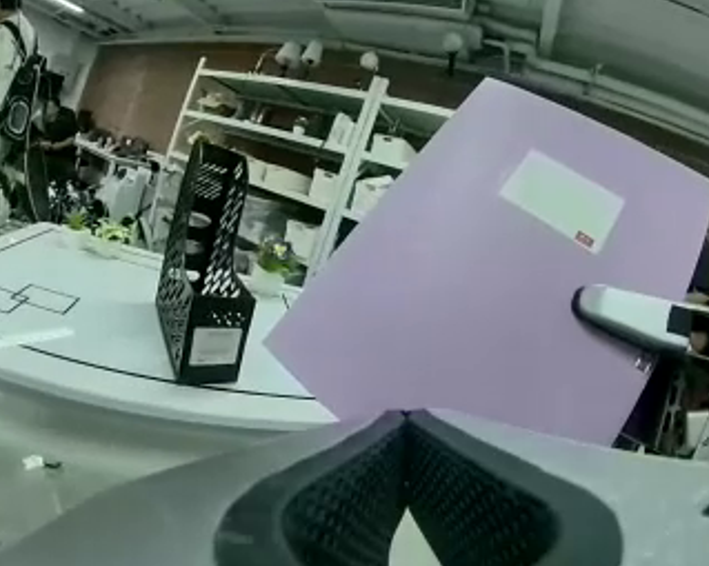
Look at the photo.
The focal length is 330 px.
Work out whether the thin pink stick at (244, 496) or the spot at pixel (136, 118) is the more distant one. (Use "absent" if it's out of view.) absent
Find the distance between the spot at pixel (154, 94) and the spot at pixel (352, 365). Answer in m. Approximately 5.67 meters
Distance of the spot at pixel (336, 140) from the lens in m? Approximately 2.41 meters
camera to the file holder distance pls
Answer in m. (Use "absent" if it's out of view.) Approximately 0.63 meters
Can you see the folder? Yes
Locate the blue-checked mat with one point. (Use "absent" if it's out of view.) absent
